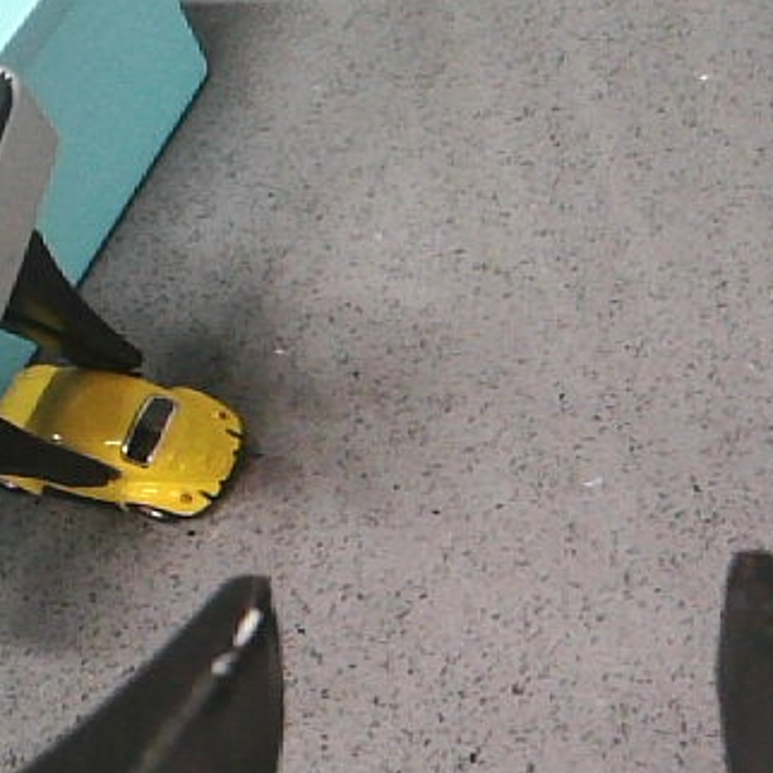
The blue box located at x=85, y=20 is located 43.7 centimeters from the end effector's fingertips.
